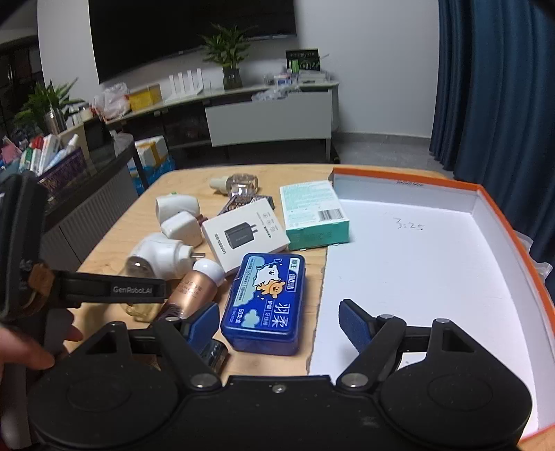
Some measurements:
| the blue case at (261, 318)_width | 54 mm |
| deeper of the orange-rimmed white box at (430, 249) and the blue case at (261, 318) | The orange-rimmed white box |
